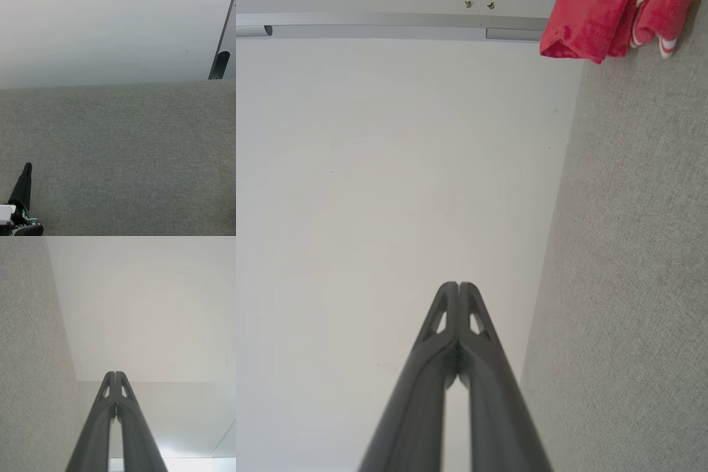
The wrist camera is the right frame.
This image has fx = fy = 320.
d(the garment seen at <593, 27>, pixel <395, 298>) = 56 centimetres
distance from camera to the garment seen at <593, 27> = 20 centimetres
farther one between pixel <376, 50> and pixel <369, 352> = Pixel <369, 352>
